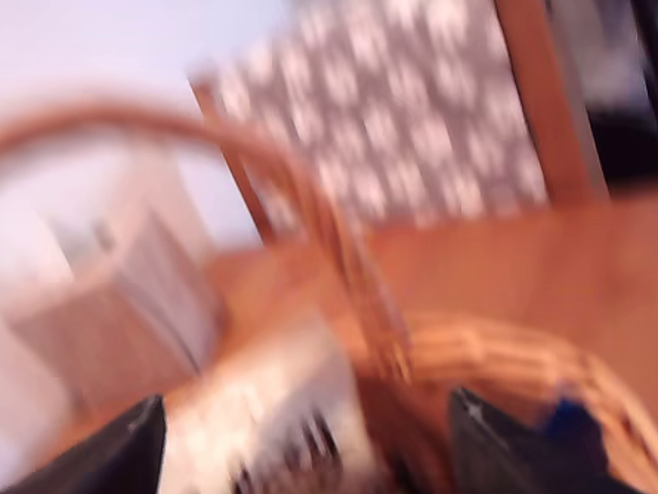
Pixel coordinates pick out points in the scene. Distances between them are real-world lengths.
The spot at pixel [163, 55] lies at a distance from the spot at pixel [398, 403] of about 564 millimetres.
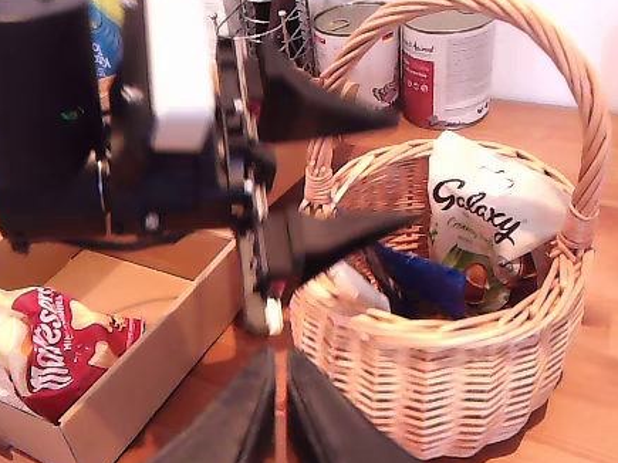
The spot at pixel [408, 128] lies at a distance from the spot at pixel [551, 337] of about 434 millimetres.
